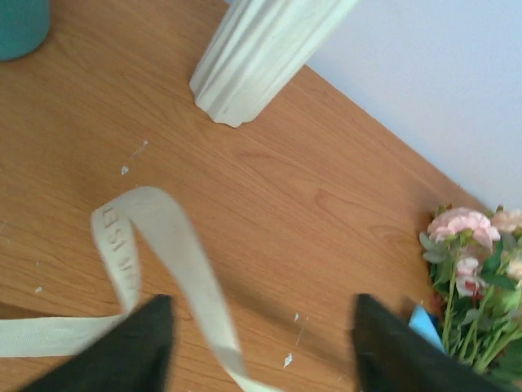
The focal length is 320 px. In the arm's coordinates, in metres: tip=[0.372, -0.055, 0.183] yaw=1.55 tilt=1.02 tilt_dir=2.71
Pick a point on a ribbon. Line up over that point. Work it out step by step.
Ribbon: at (164, 237)
Going straight down, the gripper lands at: (132, 337)
Error right in the image ~ 0.011 m
Error up in the image ~ 0.076 m
Image right, in the arm's axes = (cos(yaw), sin(yaw)) = (cos(1.55), sin(1.55)) = (0.021, 1.000)
Image up, in the arm's axes = (-sin(yaw), cos(yaw)) = (-1.000, 0.021)
Move = error right * image right + error up * image up = 0.011 * (0.021, 1.000) + 0.076 * (-1.000, 0.021) = (-0.076, 0.013) m
Target = tip + move = (0.372, -0.055) + (-0.076, 0.013) = (0.296, -0.042) m
Distance to move = sqrt((-0.076)**2 + 0.013**2) = 0.077 m
Lined up before moving (within 0.02 m)? 0.077 >= 0.02, so no
